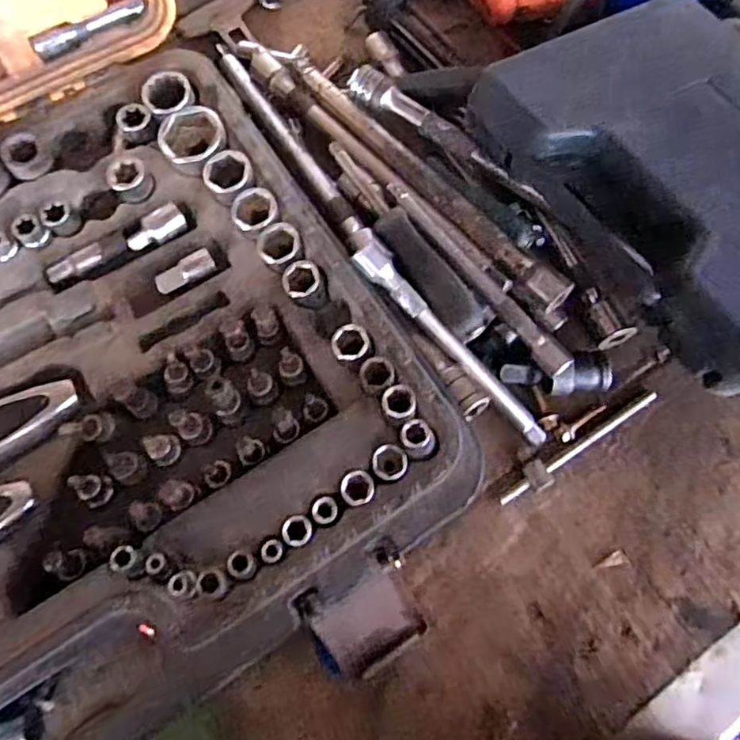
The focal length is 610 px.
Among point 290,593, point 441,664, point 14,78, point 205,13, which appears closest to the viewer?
point 290,593

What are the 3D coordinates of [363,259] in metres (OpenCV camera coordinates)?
(-0.004, -0.066, 0.339)

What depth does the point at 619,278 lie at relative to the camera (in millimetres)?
375

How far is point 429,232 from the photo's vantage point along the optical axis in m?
0.365

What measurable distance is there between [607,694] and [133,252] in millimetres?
358

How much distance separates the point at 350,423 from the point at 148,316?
139 millimetres

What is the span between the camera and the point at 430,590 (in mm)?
353

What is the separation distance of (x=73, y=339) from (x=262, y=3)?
318 mm

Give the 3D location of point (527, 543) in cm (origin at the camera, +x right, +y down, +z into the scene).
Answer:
(8.6, 9.0, 36.0)

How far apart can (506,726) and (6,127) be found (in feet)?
1.514

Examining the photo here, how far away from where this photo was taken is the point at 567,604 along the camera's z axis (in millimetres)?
352

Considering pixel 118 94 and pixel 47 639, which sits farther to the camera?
pixel 118 94

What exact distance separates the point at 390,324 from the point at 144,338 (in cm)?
14.6

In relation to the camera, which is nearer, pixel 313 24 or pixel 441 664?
pixel 441 664

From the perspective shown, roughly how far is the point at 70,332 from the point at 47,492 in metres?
0.091

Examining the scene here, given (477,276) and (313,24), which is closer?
(477,276)

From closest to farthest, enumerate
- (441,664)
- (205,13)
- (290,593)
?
(290,593) < (441,664) < (205,13)

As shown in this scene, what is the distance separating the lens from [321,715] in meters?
0.340

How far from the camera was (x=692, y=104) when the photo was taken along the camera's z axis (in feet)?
1.158

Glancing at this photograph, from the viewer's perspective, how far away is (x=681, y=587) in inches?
13.85

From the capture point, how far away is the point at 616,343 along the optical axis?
0.378 metres

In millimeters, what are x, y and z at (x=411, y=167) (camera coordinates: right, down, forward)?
(26, -135, 382)

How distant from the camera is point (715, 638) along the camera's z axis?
0.347 meters
